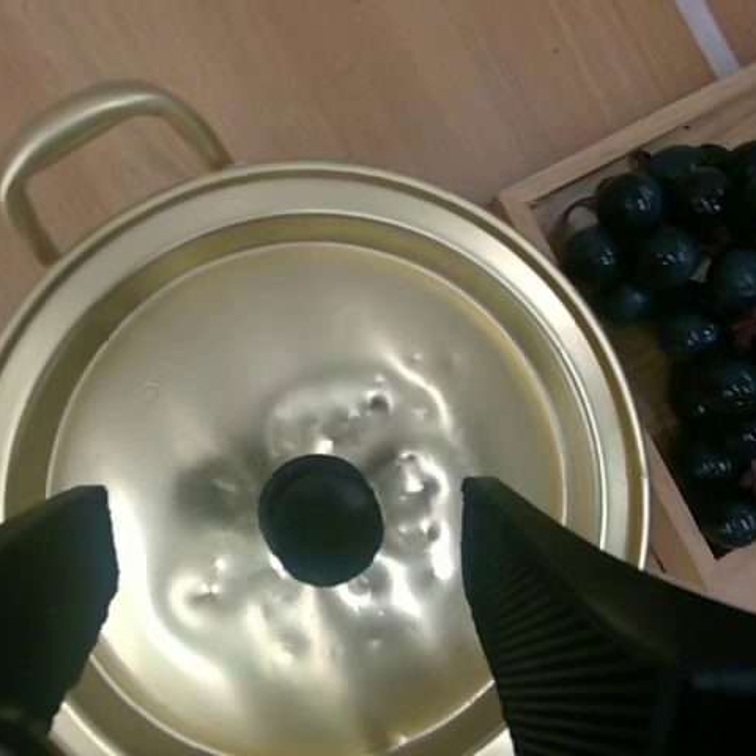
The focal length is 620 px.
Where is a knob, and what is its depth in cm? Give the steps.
Pixel: (320, 518)
Edges: (291, 460), (350, 578)
Size in the image = sqrt((350 - 291)**2 + (578 - 460)**2) = 132 px
Real size ~ 2.8 cm
Depth = focal length * real size / size in the image = 620 * 2.8 / 132 = 13.2 cm
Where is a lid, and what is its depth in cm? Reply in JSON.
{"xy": [207, 411], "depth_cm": 15.1}
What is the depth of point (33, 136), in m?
0.130
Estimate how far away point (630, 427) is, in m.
0.161
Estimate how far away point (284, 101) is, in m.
0.232
